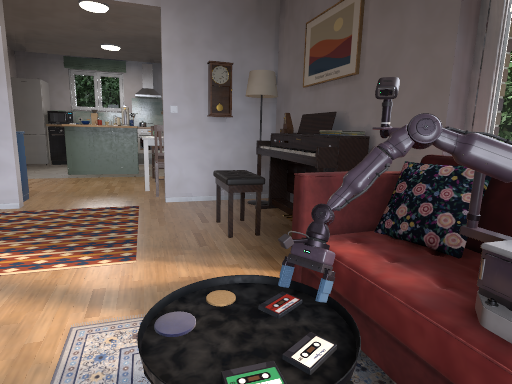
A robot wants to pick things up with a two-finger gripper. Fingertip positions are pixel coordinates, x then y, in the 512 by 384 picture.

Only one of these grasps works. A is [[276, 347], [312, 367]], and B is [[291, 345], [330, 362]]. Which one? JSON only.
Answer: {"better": "B", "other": "finger_hits_object"}

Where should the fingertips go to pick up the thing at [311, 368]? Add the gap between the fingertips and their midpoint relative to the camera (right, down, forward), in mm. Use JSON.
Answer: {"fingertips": [[292, 344], [329, 364]], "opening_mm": 84, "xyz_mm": [106, 316, 641]}

